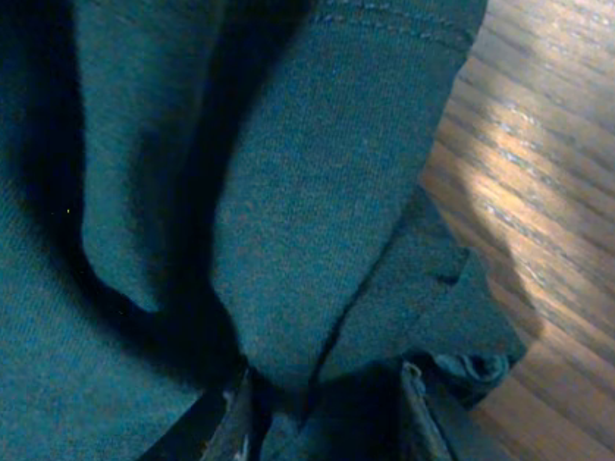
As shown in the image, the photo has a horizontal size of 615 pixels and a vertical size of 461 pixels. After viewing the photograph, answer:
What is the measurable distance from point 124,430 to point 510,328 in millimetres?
83

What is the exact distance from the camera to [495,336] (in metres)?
0.090

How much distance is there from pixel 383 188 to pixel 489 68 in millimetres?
52

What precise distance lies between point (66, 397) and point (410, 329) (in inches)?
2.92

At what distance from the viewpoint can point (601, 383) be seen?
0.091m

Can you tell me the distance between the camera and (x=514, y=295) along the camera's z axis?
3.86 inches

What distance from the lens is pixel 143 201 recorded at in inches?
3.97

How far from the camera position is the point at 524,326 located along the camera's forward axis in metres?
0.096

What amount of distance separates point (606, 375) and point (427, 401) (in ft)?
0.136

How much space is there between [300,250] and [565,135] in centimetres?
6.7

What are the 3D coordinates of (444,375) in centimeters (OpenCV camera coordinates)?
(2.6, 2.7, 8.9)

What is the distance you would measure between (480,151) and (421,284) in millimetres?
38

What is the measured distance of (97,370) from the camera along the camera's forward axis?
0.101 m

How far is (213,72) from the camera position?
0.097 metres

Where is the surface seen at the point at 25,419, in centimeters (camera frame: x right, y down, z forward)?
(-6.1, 4.1, 10.6)

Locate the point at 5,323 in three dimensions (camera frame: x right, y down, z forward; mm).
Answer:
(-63, 19, 101)

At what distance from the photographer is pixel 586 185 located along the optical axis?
3.99 inches

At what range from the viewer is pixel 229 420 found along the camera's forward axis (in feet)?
0.244

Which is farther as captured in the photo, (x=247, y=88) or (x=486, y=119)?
(x=486, y=119)
